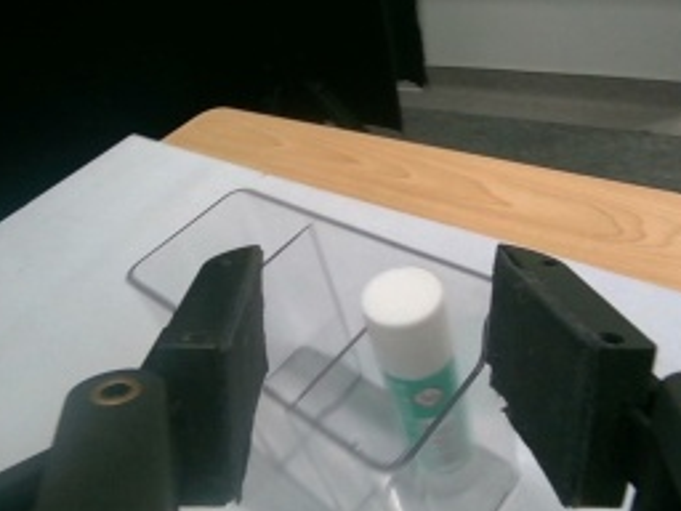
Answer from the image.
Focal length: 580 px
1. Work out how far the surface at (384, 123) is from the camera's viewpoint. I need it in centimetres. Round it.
Approximately 125 centimetres.
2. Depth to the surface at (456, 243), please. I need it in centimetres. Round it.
It's about 34 centimetres away.
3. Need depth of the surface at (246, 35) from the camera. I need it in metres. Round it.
Around 1.11 metres.
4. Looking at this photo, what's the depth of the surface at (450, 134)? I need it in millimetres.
Maybe 1813 millimetres.
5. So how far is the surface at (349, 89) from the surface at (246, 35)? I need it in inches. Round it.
They're about 9 inches apart.
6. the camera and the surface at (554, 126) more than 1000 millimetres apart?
yep
